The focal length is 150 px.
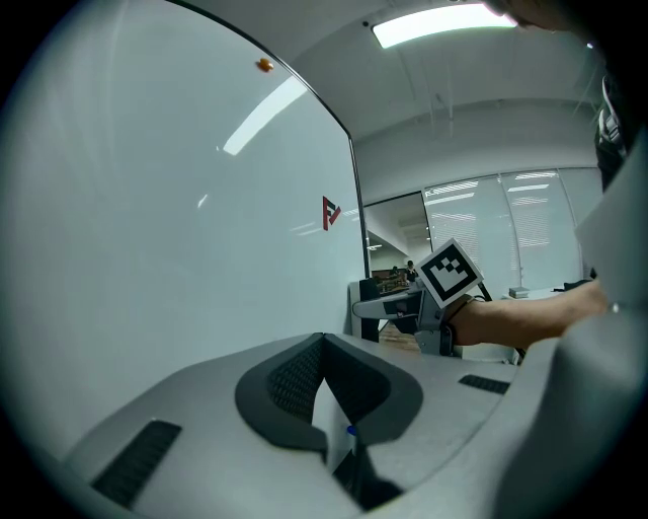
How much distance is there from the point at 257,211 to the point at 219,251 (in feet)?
0.179

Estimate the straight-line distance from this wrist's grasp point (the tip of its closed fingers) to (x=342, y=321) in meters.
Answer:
0.145

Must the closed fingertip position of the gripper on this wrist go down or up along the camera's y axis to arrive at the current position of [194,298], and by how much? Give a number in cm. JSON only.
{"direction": "up", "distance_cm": 2.6}

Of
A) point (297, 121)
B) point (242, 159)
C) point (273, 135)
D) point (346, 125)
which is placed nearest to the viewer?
point (242, 159)

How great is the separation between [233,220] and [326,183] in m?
0.183

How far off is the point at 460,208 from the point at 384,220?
116.5 cm

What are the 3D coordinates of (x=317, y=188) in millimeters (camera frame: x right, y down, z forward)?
(-10, -111, 225)

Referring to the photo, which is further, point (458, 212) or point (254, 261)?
point (458, 212)

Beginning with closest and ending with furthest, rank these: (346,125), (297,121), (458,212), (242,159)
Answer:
1. (242,159)
2. (297,121)
3. (458,212)
4. (346,125)

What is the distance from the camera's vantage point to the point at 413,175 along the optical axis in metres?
1.895

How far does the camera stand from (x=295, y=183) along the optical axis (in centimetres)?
18.4

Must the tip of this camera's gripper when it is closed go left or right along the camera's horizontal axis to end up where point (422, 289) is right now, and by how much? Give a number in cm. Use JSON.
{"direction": "right", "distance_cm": 11.7}

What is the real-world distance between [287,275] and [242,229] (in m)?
0.065

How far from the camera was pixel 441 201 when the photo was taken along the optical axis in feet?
5.680

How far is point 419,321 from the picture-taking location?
0.173 m

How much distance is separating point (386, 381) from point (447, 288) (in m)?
0.157

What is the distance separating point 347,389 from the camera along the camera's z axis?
0.074 metres

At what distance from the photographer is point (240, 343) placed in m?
0.110

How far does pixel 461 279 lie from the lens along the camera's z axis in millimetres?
144

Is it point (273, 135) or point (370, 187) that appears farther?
point (370, 187)

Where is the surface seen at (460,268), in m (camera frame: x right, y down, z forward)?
(0.163, 0.010, 0.147)

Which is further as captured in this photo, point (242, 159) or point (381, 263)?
point (381, 263)

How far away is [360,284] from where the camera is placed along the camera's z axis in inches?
10.13

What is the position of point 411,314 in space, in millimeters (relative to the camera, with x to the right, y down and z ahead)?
(128, 81, 200)

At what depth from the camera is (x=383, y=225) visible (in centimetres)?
244.7

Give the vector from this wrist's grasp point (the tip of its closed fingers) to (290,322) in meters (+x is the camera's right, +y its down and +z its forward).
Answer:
(-0.045, 0.015, 0.046)

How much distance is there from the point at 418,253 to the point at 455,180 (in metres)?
1.191
